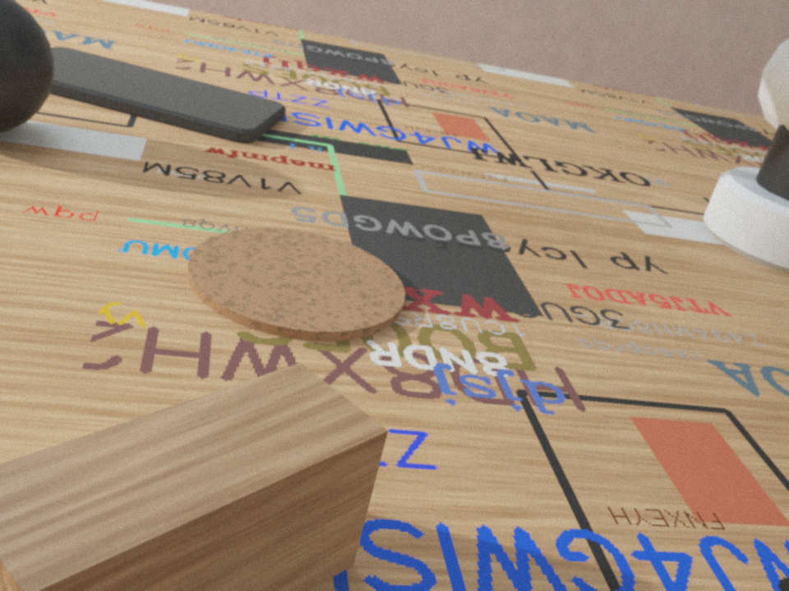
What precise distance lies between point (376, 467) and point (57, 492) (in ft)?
0.232

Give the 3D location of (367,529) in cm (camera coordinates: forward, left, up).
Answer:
(21.9, 0.7, -6.2)

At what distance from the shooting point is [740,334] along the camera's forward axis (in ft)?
1.249

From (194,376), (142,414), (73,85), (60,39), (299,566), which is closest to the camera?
(299,566)

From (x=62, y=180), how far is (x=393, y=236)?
15.2cm

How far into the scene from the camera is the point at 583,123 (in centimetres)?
69.2

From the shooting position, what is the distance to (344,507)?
0.191 metres

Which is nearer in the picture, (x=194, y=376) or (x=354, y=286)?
(x=194, y=376)

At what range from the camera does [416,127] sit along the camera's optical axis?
57.3cm

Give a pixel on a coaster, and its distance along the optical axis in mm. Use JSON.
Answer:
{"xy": [295, 284], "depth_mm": 323}

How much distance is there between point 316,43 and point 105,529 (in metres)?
0.662

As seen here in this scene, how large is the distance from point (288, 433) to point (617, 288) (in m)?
0.256

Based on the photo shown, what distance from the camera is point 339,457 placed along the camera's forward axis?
0.587 feet

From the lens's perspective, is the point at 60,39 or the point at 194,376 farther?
the point at 60,39

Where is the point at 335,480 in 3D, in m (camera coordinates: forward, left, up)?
(0.182, 0.013, -0.040)

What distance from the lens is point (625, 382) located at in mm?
319

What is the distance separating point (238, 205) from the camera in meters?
0.390

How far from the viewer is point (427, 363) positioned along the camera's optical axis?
0.985 feet
